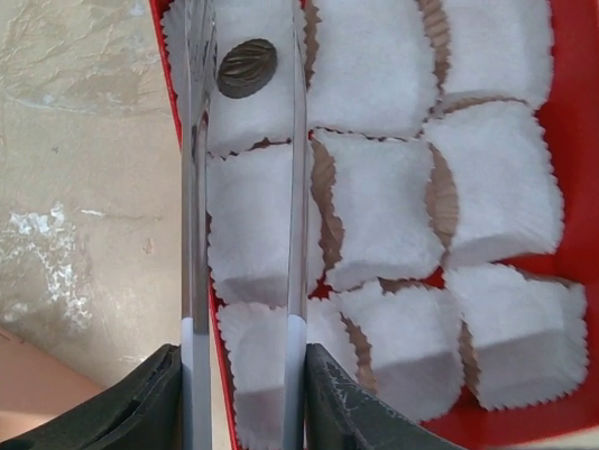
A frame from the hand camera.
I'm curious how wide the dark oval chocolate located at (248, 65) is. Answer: 3.4 centimeters.
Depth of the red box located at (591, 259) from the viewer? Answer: 24.6 centimeters.
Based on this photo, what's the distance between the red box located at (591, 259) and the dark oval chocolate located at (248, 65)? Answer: 20.3 centimeters.
